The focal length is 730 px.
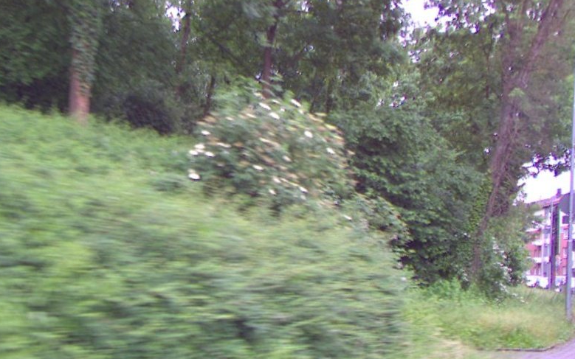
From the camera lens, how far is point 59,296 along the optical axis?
5.43m

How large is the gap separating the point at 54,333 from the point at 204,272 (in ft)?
6.03

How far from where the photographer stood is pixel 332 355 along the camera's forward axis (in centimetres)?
742

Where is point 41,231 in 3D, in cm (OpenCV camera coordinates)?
(-203, 40, 588)

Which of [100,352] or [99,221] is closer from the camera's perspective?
[100,352]

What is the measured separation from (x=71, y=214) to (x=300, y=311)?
236 cm

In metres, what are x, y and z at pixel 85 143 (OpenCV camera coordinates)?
(-3.74, -0.70, 13.51)

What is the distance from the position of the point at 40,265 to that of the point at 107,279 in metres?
0.72

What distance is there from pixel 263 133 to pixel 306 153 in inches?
45.2

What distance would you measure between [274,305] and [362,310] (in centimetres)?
120

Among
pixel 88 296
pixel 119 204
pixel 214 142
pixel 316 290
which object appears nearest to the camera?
pixel 88 296

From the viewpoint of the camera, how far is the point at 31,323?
5.09 metres

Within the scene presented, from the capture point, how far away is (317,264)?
731 cm

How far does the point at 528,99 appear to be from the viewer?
27340 mm

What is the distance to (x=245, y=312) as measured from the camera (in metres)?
6.27

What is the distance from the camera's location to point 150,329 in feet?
18.7

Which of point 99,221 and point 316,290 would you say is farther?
point 316,290

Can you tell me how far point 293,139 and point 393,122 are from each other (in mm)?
9931

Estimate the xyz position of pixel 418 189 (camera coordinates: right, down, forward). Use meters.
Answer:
(3.98, 0.37, 25.04)

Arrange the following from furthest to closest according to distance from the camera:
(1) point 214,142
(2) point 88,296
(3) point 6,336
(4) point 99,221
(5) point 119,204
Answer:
(1) point 214,142 > (5) point 119,204 > (4) point 99,221 > (2) point 88,296 > (3) point 6,336

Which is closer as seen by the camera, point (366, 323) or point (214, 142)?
point (366, 323)

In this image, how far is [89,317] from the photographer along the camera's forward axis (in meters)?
5.38

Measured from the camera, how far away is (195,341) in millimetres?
5924
